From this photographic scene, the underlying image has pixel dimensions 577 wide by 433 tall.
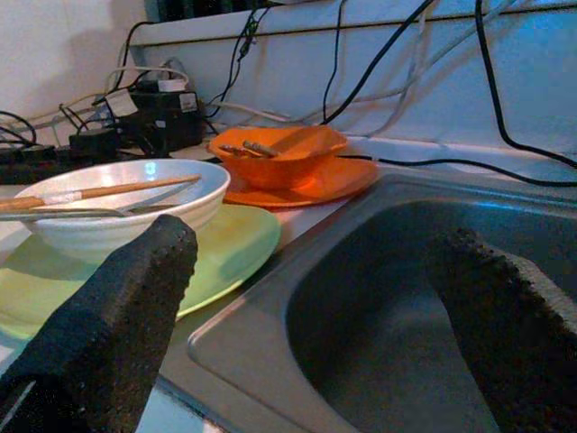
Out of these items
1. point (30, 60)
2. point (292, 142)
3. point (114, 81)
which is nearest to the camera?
point (292, 142)

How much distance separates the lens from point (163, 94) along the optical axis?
2.187ft

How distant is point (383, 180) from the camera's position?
1.534ft

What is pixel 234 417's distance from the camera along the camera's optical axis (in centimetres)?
16.8

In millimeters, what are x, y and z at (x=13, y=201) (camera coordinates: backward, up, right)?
(-239, 7, -180)

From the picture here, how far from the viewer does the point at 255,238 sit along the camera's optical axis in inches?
12.65

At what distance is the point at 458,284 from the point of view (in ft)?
0.290

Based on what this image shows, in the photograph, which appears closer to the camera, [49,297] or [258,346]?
[258,346]

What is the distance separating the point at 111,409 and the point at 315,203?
0.366m

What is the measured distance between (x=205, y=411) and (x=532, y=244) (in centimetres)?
38.0

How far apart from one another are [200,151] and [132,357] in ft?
2.090

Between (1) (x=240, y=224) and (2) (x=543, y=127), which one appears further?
(2) (x=543, y=127)

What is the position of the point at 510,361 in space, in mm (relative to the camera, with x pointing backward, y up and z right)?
(-71, -30, 44)

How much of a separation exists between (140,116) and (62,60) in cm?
20.2

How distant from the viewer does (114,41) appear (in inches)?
30.52

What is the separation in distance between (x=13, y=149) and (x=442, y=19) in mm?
644

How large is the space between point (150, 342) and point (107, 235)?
0.175 m

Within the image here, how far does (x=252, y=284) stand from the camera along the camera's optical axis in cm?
26.8

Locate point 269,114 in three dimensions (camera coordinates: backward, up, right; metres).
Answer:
(-0.638, 0.171, -0.031)

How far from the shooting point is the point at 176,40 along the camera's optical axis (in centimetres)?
71.9

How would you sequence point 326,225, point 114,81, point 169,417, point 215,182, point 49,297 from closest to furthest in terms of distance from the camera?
point 169,417 → point 49,297 → point 215,182 → point 326,225 → point 114,81

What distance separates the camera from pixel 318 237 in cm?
34.2

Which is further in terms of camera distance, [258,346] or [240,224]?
[240,224]
